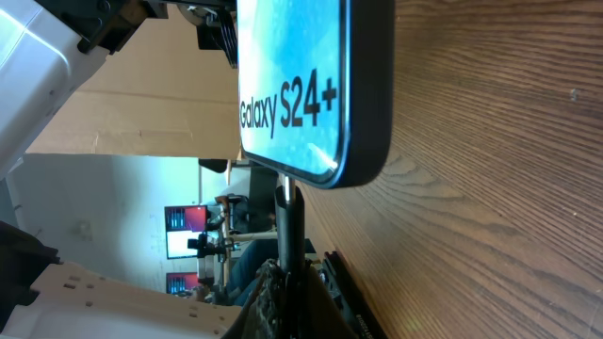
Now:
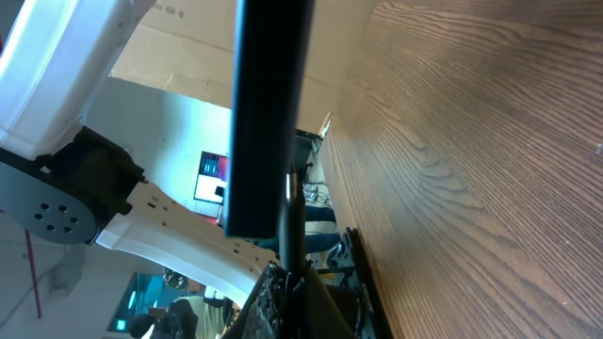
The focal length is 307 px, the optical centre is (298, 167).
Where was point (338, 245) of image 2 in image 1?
[321, 274]
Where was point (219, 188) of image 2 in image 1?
[191, 241]
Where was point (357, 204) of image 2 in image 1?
[330, 224]
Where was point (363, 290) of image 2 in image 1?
[359, 323]
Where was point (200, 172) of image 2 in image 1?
[167, 229]
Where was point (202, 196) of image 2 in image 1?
[175, 253]
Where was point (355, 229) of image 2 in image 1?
[334, 251]
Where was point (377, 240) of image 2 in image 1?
[360, 259]
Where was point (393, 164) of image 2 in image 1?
hidden
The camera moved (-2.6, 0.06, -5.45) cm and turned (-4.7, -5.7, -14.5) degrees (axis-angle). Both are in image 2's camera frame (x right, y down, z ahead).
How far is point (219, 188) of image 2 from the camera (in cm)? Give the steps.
Match in image 1: (191, 241)
Lens distortion: small
Corrected for the turn = (191, 241) rotated by (4.7, 5.7, 14.5) degrees = (214, 189)
Disparity in x = 214 - 219 = -5 px, too small to triangulate
Depth ~ 232.9 cm
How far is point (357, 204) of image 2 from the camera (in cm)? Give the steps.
Match in image 1: (330, 224)
Lens distortion: small
Corrected for the turn = (330, 224) rotated by (4.7, 5.7, 14.5) degrees = (348, 209)
Disparity in x = 348 - 357 = -9 px, too small to triangulate
Depth ~ 56.2 cm
